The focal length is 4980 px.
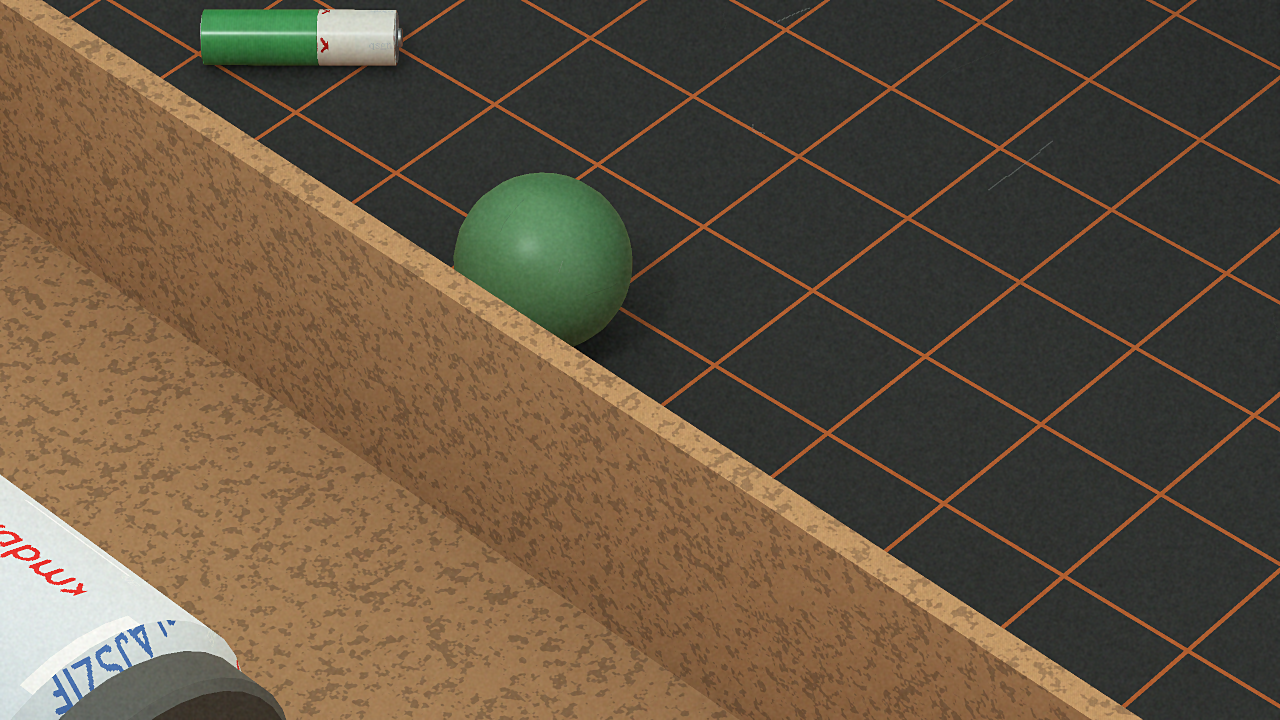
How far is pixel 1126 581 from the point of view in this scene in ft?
3.742

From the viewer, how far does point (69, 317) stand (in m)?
1.209

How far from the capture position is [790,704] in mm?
1088

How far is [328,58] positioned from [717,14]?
10.3cm

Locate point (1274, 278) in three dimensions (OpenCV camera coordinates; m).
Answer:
(0.155, -0.020, 1.216)

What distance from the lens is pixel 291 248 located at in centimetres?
114.4

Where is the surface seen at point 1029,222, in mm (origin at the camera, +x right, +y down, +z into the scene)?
(96, -34, 1233)

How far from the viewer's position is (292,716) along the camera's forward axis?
1.110 m

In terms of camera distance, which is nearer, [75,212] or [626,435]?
[626,435]

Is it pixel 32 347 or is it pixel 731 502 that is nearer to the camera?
pixel 731 502

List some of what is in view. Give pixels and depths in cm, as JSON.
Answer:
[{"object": "ball", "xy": [549, 253], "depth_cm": 117.1}]

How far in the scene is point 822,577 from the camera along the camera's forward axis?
105.2cm

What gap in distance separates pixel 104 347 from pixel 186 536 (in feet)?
0.228

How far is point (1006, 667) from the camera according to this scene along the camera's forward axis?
1.019 m

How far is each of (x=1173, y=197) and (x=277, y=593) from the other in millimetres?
256

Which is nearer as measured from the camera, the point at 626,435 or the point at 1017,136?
the point at 626,435

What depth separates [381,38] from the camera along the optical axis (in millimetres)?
1272

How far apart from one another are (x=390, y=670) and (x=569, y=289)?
109 mm
